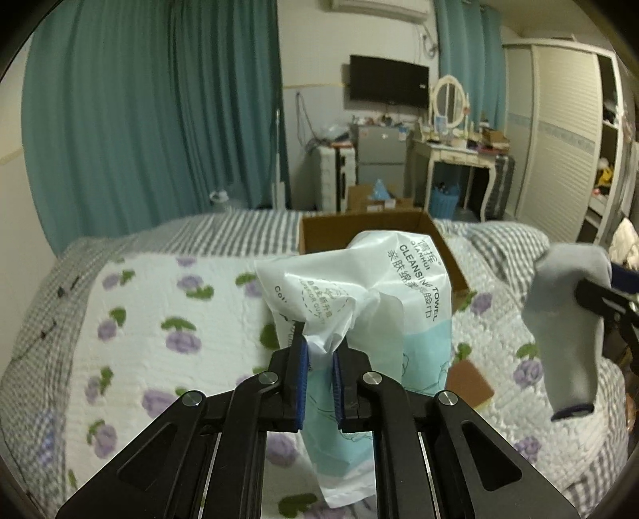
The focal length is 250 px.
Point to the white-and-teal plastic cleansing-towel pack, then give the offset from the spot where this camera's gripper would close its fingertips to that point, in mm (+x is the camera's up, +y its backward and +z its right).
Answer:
(383, 315), offset (13, 24, 30)

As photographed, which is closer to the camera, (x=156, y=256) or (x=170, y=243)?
(x=156, y=256)

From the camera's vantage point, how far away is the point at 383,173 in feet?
5.860

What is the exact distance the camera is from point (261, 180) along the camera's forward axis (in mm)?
2151

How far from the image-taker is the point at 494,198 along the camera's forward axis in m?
1.885

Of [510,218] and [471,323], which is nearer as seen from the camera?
[471,323]

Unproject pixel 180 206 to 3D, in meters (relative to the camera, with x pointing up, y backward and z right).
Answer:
(0.509, -1.760, -1.125)

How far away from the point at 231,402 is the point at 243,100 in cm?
228.4

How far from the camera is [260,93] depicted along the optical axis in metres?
1.677

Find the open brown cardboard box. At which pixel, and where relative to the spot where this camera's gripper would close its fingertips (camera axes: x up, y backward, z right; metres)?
(320,236), offset (0.090, -0.285, 0.005)

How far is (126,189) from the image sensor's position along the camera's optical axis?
1.063m

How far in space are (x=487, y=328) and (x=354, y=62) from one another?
6.946ft

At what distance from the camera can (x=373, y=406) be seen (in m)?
0.066

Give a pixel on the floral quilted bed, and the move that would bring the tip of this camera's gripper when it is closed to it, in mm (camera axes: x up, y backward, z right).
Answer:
[132, 319], offset (-42, -155, -274)

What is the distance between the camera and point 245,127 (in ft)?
5.990

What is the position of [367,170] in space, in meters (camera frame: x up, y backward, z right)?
(0.750, -1.753, 0.383)

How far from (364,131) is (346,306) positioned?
1821 millimetres

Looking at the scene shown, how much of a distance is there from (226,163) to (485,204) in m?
2.477

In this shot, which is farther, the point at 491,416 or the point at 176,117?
the point at 176,117

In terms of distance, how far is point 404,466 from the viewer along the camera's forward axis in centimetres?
4.0
